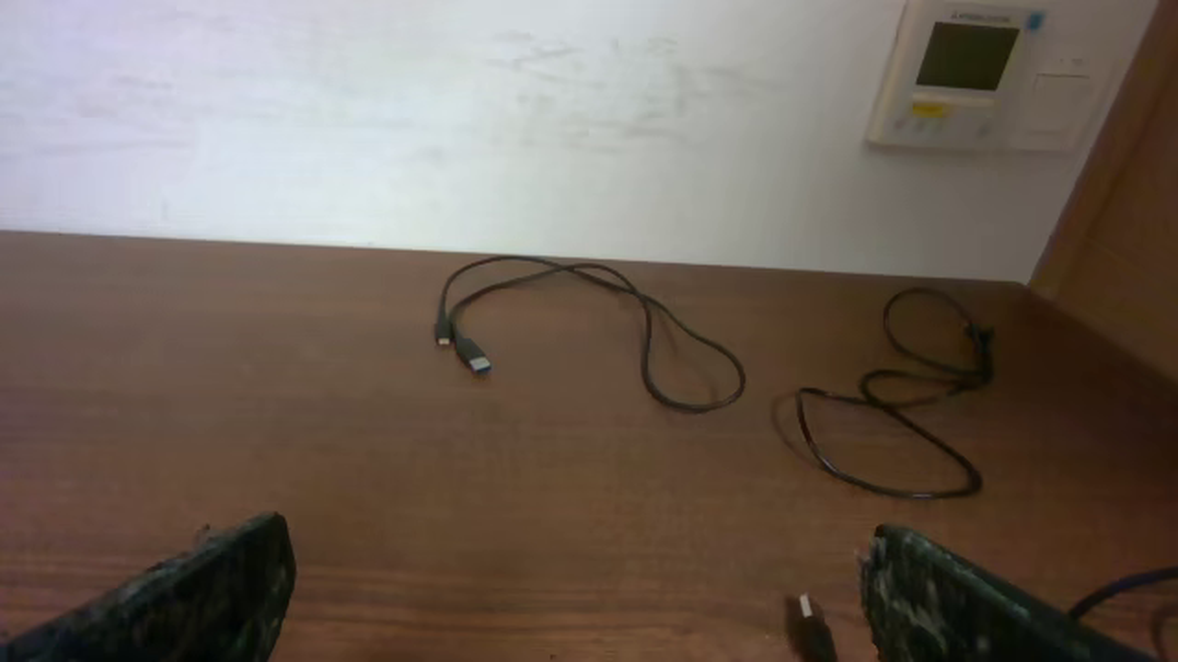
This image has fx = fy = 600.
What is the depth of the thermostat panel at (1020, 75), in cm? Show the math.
True size ≈ 20.6 cm
Edges: (887, 73), (1097, 77)
Size in pixels = √((1097 − 887)² + (77 − 73)²) = 210 px
Distance = focal length × true size / size in pixels = 600 × 20.6 / 210 = 58.9 cm
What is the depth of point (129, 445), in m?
0.342
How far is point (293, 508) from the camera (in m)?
0.313
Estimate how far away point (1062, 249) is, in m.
0.636
